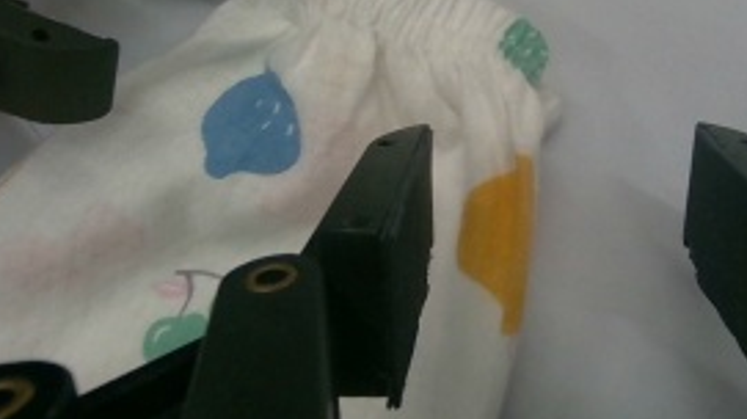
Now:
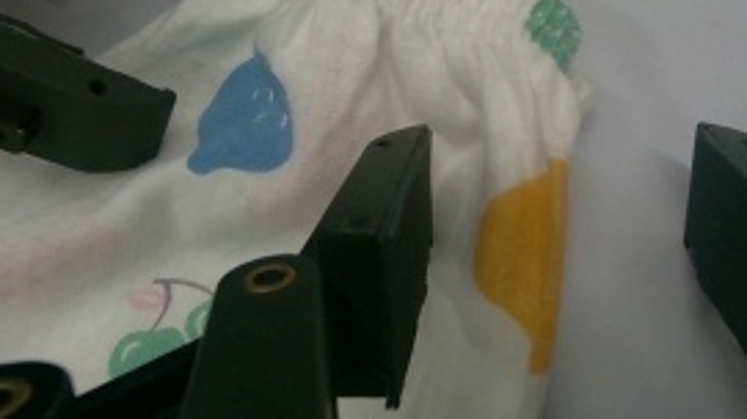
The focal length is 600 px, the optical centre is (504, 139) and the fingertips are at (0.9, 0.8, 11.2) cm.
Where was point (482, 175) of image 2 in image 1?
[462, 171]
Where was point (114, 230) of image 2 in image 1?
[140, 226]
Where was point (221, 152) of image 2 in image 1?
[236, 158]
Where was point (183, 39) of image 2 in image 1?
[200, 56]
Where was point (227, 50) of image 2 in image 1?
[238, 66]
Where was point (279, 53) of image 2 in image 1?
[290, 71]
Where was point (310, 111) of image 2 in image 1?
[316, 120]
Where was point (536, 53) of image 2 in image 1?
[507, 69]
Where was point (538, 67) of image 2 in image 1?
[509, 81]
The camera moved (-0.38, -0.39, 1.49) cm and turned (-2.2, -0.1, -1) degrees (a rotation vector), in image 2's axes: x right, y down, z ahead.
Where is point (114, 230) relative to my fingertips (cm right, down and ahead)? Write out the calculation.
In image 1: (140, 226)
Lens distortion: small
Corrected for the turn = (140, 226) rotated by (2.2, 0.1, 1) degrees = (142, 196)
Disparity in y = 196 - 230 = -34 px
Pixels from centre = 196 - 139 = 57 px
Depth = (focal length * move down - pixels from centre * move ahead) / disparity = (600 * (-0.39) - 57 * 1.49) / (-34) = (-234 - 84.93) / (-34) = -318.93 / (-34) = 9.4 cm
Right of the camera = (x - centre x) * depth / focal length = (114 - 504) * 9.4 / 600 = -6.1 cm
Down from the camera = (y - centre y) * depth / focal length = (230 - 139) * 9.4 / 600 = 1.4 cm
From the fingertips = (right, down, depth) - fingertips = (-6.1, 1.4, 9.4) - (0.9, 0.8, 11.2) = (-7.0, 0.6, -1.8) cm
Between the fingers? no
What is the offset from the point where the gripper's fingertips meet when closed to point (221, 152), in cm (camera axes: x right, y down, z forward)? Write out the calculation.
In image 1: (236, 158)
Lens distortion: small
Corrected for the turn = (236, 158) rotated by (2.2, 0.1, 1) degrees = (237, 130)
Disparity in y = 130 - 152 = -22 px
Pixels from centre = 130 - 139 = -9 px
Depth = (focal length * move down - pixels from centre * move ahead) / disparity = (600 * (-0.39) - (-9) * 1.49) / (-22) = (-234 - (-13.41)) / (-22) = -220.59 / (-22) = 10.0 cm
Right of the camera = (x - centre x) * depth / focal length = (221 - 504) * 10.0 / 600 = -4.7 cm
Down from the camera = (y - centre y) * depth / focal length = (152 - 139) * 10.0 / 600 = 0.2 cm
From the fingertips = (right, down, depth) - fingertips = (-4.7, 0.2, 10.0) - (0.9, 0.8, 11.2) = (-5.6, -0.6, -1.2) cm
Between the fingers? no
